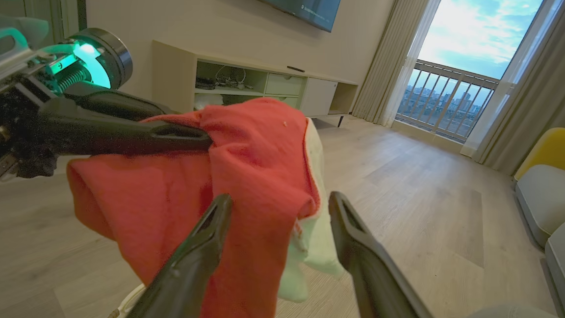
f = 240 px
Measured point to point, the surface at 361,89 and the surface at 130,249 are 3.86 m apart.
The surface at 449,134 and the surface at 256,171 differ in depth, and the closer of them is the surface at 256,171.
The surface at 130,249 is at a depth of 0.12 m.
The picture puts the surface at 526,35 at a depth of 2.70 m.
